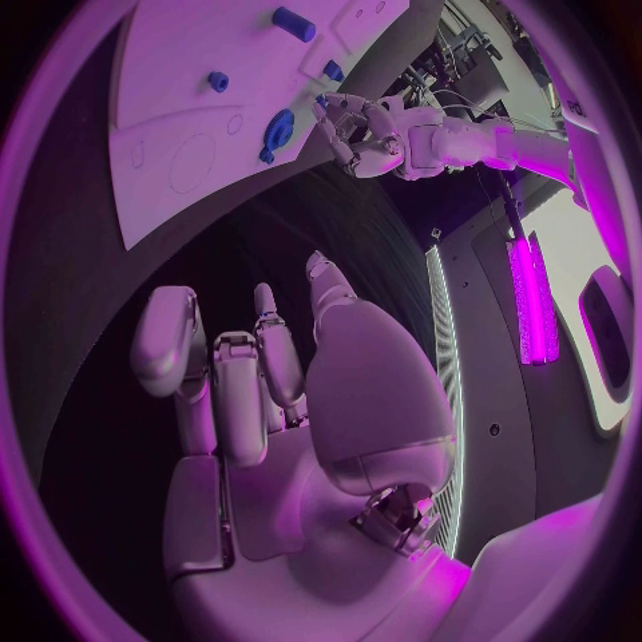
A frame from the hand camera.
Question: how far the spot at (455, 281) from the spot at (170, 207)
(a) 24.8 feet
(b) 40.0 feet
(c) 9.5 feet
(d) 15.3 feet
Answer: (c)

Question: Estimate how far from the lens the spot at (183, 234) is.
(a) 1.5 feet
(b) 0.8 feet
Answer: (b)

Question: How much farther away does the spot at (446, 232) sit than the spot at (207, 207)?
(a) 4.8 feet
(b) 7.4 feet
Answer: (b)

